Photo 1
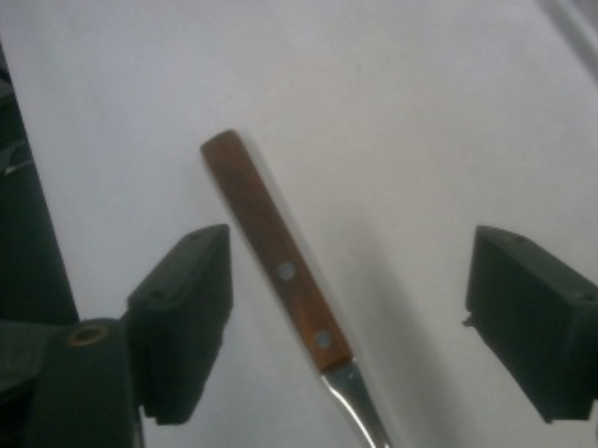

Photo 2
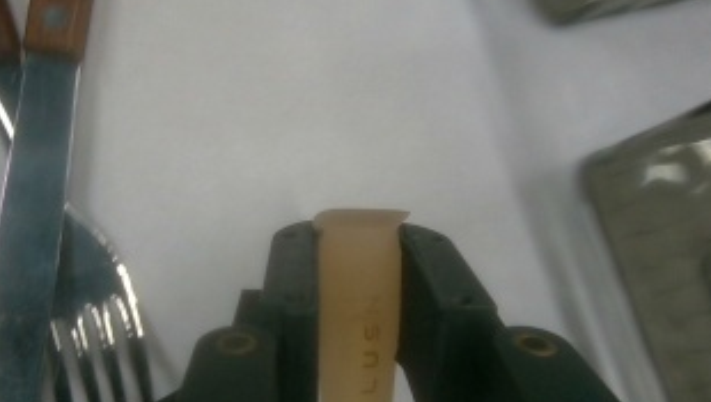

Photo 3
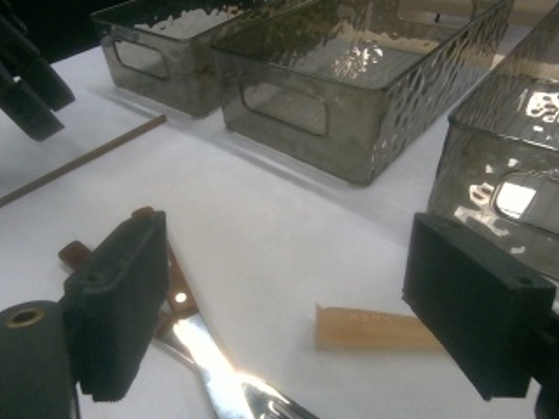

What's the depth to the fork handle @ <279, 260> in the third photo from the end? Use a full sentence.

The camera is separated from the fork handle @ <279, 260> in the third photo from the end by 148 mm.

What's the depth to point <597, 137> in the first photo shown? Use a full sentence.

Relative to the camera, point <597, 137> in the first photo shown sits at a depth of 153 mm.

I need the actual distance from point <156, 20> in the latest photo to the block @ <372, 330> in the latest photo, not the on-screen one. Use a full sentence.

The straight-line distance between point <156, 20> in the latest photo and the block @ <372, 330> in the latest photo is 434 mm.

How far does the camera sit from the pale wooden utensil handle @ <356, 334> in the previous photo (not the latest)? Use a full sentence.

From the look of it, the pale wooden utensil handle @ <356, 334> in the previous photo (not the latest) is 83 mm from the camera.

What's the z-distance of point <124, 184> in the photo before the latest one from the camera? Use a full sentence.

Seen from the camera, point <124, 184> in the photo before the latest one lies at a depth of 131 mm.

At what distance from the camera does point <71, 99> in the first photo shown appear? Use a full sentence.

Point <71, 99> in the first photo shown sits 185 mm from the camera.

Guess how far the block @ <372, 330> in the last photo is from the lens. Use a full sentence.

The camera is separated from the block @ <372, 330> in the last photo by 190 mm.

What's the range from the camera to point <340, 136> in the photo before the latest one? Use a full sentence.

The z-distance from the camera to point <340, 136> in the photo before the latest one is 151 mm.

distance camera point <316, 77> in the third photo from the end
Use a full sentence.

Along the camera's viewing axis, point <316, 77> in the third photo from the end is 173 mm out.

